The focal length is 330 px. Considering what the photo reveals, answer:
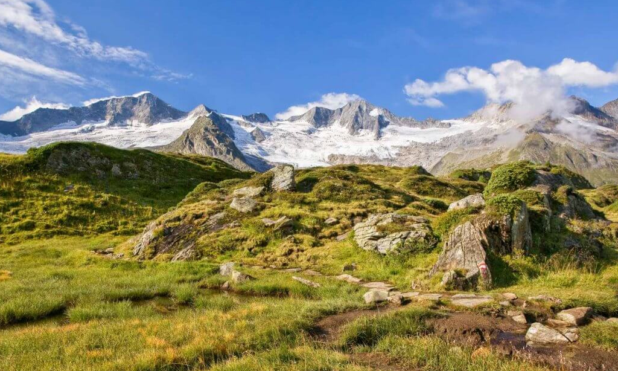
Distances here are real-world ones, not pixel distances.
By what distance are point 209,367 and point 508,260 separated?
44.9 ft

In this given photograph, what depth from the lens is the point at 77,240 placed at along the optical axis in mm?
33023

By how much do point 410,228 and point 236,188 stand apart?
2200 centimetres

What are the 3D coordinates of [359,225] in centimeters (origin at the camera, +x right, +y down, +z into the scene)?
(350, 272, 2248)

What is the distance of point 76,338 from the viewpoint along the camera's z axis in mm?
9167

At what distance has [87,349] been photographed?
336 inches

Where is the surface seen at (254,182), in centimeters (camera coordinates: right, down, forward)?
(-560, -30, 3487)

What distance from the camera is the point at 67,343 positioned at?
29.4 feet

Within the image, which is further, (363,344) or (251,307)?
(251,307)

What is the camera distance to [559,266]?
1531cm

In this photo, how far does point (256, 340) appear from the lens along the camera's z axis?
9022 mm

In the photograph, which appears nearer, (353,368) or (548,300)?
(353,368)

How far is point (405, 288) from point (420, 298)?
228cm

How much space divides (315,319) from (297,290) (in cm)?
411

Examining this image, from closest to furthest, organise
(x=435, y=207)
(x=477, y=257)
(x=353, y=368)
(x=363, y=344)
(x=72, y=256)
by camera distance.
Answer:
(x=353, y=368), (x=363, y=344), (x=477, y=257), (x=72, y=256), (x=435, y=207)

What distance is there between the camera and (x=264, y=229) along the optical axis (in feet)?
77.8

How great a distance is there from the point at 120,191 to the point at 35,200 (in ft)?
31.3

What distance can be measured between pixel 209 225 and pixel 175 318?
14734mm

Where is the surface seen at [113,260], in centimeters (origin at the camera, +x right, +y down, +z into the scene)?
(-1259, 485, 2193)

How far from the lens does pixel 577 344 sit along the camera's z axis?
8.31 metres

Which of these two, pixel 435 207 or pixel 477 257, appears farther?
pixel 435 207

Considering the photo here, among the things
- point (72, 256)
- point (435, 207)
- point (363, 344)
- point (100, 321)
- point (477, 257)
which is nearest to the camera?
point (363, 344)

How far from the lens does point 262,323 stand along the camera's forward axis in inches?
400
